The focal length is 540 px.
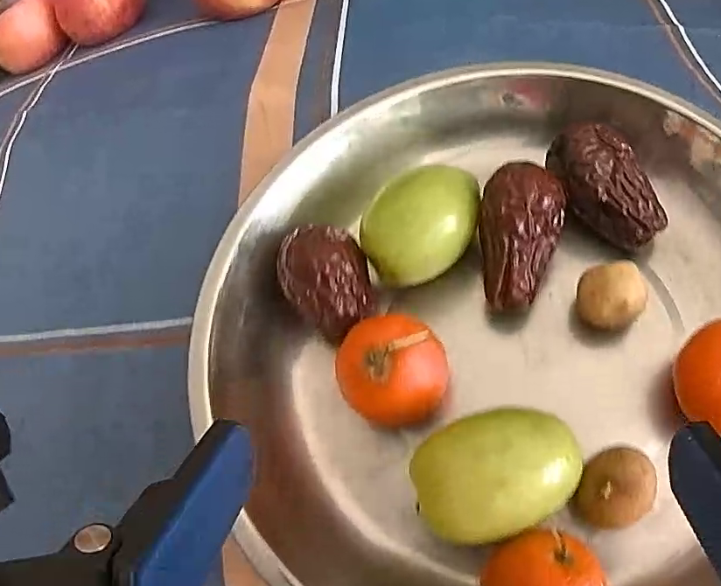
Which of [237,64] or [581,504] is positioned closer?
[581,504]

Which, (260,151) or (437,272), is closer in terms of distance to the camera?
(437,272)

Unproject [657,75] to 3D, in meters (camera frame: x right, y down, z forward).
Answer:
(0.147, -0.112, 0.226)

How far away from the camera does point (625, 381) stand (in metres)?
0.168

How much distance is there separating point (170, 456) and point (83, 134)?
208 millimetres

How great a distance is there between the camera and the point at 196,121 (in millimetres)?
264

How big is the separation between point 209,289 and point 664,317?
0.538 feet

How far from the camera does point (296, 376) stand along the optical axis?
0.191 meters

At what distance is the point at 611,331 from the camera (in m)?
0.178

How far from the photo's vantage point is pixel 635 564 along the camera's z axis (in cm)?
13.7

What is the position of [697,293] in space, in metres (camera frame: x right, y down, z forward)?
(0.127, 0.001, 0.175)

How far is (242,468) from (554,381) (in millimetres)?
114

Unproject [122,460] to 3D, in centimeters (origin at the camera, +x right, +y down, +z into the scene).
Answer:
(-9.7, 6.6, 19.3)

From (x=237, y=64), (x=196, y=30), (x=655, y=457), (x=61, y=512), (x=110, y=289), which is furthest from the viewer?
(x=196, y=30)

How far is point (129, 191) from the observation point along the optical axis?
25.5 centimetres

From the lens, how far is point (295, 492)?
0.164m

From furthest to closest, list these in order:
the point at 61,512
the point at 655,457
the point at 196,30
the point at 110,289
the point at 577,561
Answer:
the point at 196,30, the point at 110,289, the point at 61,512, the point at 655,457, the point at 577,561

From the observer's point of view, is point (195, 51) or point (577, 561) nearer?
point (577, 561)

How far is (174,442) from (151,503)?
0.118 m

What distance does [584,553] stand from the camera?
12.7 centimetres

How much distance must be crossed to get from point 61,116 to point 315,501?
0.295 meters

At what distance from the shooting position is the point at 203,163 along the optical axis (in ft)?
0.818

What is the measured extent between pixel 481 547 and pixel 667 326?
4.06 inches
